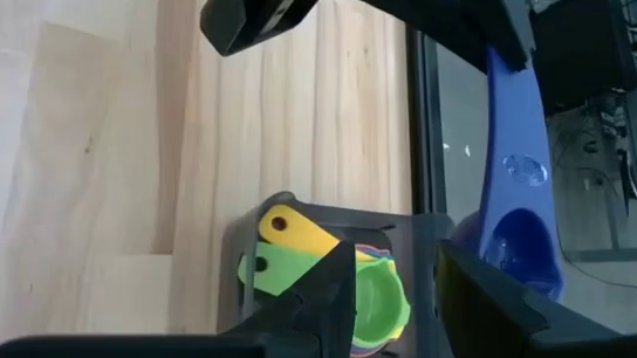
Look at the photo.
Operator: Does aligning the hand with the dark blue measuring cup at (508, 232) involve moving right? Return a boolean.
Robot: True
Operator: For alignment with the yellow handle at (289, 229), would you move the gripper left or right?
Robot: Left
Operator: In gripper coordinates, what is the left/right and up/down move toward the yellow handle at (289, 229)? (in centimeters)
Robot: 6 centimeters to the left, 6 centimeters down
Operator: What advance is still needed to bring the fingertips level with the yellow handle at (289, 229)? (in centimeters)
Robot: Approx. 14 centimeters
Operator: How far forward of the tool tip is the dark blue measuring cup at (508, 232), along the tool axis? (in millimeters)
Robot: Approx. 15 millimeters
